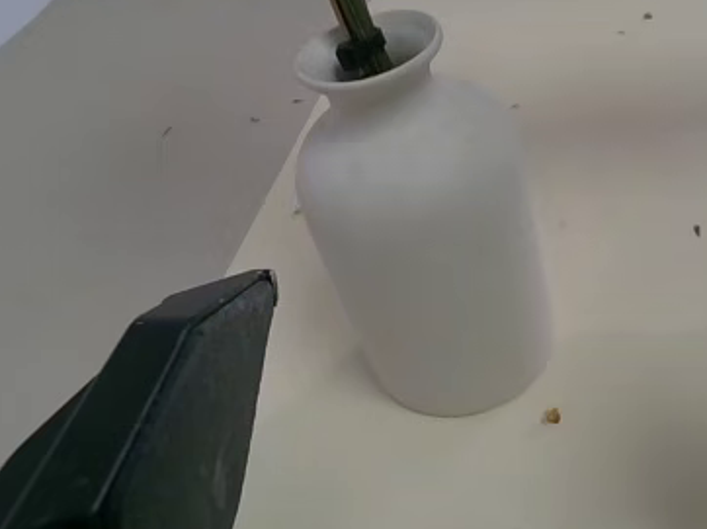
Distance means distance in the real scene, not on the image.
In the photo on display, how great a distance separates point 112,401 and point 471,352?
212 millimetres

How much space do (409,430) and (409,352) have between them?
1.55 inches

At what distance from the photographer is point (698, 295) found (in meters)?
0.304

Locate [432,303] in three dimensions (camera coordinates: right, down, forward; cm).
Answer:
(2.7, 1.3, 25.7)

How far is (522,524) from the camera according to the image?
258 millimetres

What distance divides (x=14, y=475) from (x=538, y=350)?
9.42 inches

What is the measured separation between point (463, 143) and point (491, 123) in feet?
0.043

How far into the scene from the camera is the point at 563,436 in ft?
0.910

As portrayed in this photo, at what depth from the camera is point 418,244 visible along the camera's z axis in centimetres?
24.2

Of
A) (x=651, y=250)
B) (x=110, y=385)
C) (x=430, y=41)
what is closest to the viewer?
(x=110, y=385)

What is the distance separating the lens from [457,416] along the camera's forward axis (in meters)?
0.298

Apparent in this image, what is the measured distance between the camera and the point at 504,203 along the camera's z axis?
0.783ft

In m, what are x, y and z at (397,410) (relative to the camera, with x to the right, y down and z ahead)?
(0.018, 0.059, 0.310)

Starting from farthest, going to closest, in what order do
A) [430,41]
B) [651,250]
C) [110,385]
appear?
[651,250], [430,41], [110,385]

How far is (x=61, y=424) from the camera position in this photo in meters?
0.069

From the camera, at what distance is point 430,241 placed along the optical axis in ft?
0.791

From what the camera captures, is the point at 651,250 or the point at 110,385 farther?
the point at 651,250

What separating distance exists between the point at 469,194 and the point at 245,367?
152 mm

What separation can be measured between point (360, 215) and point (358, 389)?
0.103 meters

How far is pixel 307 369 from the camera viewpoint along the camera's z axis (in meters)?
0.338

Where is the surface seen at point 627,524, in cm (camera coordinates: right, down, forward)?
(9.0, 8.6, 24.5)

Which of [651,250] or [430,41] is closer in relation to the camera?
[430,41]

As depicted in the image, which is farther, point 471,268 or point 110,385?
point 471,268
